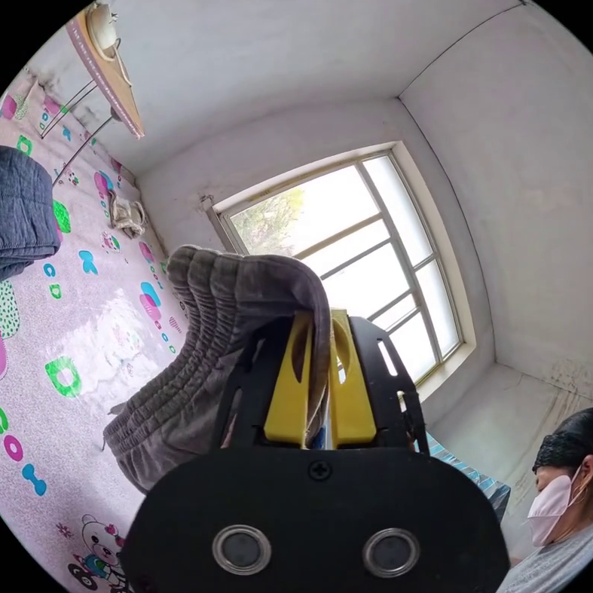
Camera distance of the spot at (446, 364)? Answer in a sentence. Relative to the camera, the spot at (446, 364) sits at a depth of 6.0 feet.
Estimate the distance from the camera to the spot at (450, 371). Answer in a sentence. The camera depth at the spot at (450, 371) is 5.7 feet.
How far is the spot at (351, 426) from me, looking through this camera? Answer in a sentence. The depth of the spot at (351, 426) is 0.2 feet.
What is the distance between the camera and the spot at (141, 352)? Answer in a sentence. The z-distance from the camera to the spot at (141, 352) is 1.6 feet.
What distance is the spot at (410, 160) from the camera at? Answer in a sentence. The spot at (410, 160) is at a depth of 4.5 feet.
